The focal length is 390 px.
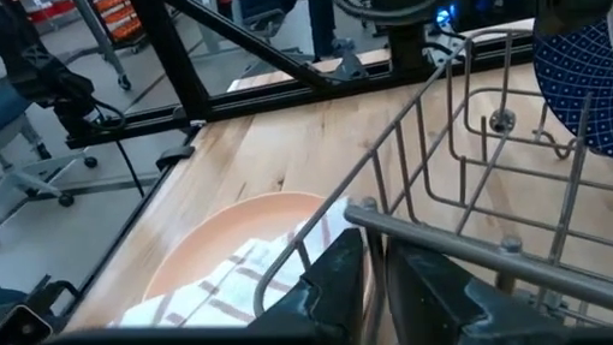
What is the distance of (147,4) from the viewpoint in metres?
0.588

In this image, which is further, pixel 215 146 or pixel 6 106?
pixel 6 106

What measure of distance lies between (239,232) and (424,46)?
1.291ft

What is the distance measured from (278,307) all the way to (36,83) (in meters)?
0.751

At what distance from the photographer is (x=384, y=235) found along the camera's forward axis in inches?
3.92

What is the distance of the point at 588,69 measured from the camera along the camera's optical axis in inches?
8.54

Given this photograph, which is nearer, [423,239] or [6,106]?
[423,239]

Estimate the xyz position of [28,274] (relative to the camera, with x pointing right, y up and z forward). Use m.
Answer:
(-1.288, -0.476, 1.877)

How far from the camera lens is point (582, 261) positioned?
10.98 inches

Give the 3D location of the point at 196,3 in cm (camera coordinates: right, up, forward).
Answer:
(-16.3, 25.3, 59.7)

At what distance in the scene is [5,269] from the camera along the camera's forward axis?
1959 mm

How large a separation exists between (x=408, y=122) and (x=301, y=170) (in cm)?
15.9

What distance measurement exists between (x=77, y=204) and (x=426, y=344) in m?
2.619

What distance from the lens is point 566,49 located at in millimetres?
220

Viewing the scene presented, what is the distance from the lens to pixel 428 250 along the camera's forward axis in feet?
0.280

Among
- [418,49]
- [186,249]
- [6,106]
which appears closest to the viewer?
[186,249]

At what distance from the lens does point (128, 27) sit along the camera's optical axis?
12.708 feet
